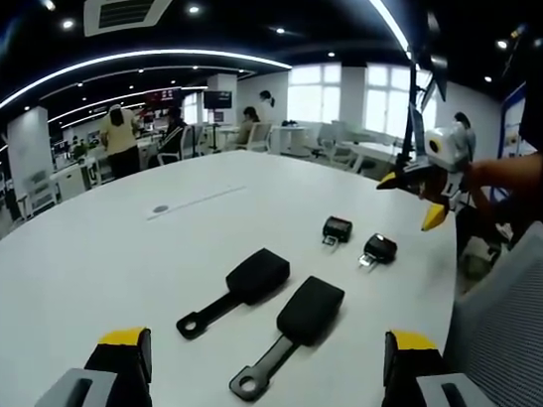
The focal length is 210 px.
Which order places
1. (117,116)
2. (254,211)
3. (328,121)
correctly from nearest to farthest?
(254,211) → (117,116) → (328,121)

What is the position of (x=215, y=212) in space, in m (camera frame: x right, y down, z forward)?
(-0.123, 0.020, 0.454)

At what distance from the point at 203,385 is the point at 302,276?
193mm

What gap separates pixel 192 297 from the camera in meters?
0.237

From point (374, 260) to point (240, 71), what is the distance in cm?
636.2

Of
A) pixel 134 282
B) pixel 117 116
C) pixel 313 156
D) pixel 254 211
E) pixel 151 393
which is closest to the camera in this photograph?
pixel 151 393

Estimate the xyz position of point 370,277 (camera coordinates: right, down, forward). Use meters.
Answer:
(0.150, 0.107, 0.276)

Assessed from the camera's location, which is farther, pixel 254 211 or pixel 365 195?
pixel 365 195

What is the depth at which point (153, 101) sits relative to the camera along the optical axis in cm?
361.9

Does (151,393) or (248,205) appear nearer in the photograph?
(151,393)

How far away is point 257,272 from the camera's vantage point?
0.808 ft

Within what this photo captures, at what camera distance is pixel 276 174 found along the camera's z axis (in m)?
0.729

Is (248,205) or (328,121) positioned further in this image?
(328,121)

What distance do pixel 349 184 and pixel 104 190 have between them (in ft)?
3.028

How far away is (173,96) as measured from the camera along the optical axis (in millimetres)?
3693

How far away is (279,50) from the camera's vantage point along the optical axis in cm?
398.2

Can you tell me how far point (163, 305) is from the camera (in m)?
0.219

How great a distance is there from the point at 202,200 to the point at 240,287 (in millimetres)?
340

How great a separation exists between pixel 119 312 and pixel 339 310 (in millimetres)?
288

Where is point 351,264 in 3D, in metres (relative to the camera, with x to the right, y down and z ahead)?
(0.128, 0.093, 0.304)

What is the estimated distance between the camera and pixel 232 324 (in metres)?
0.205

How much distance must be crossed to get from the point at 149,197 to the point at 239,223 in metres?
0.334

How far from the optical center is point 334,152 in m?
2.688
